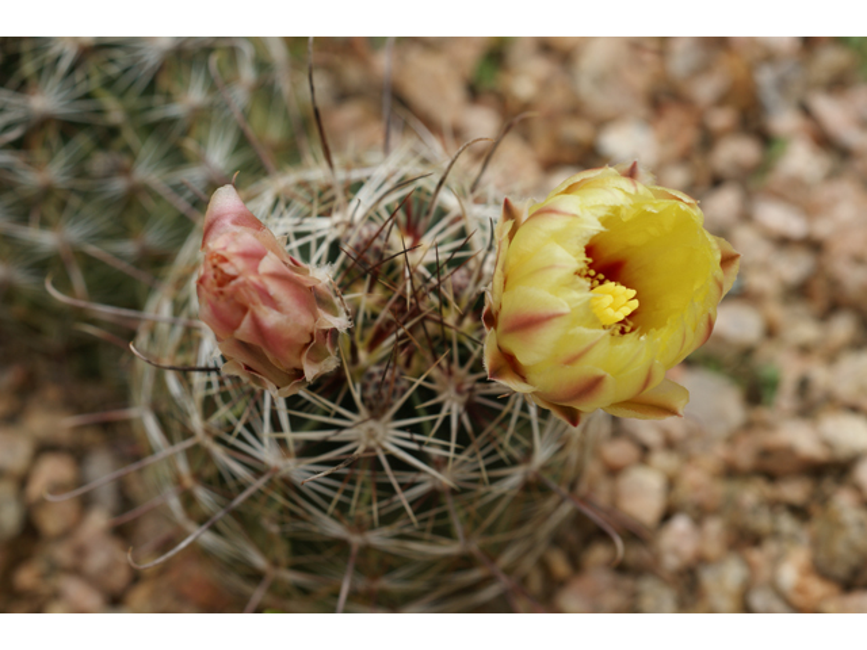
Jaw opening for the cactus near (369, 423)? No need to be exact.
Roughly 9 cm
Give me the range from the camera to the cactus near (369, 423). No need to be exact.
Roughly 21 cm
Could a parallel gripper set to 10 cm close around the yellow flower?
Yes
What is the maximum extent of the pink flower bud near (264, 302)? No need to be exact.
Roughly 3 cm
